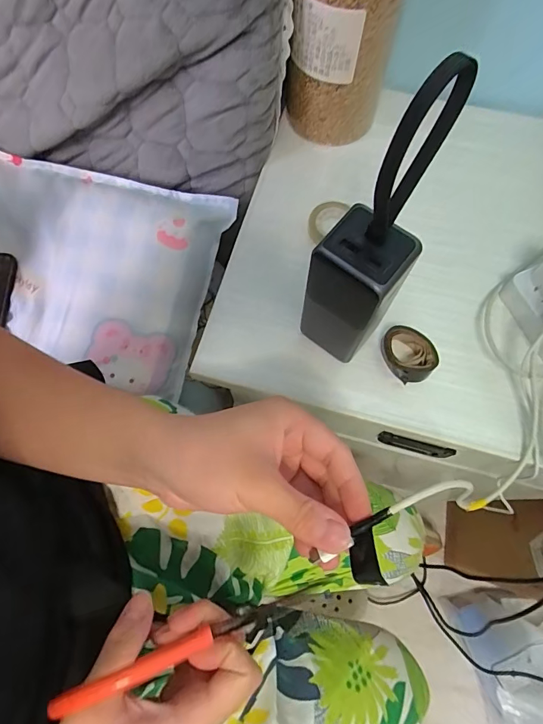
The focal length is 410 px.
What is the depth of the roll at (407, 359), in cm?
35.2
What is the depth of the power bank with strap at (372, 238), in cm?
26.7
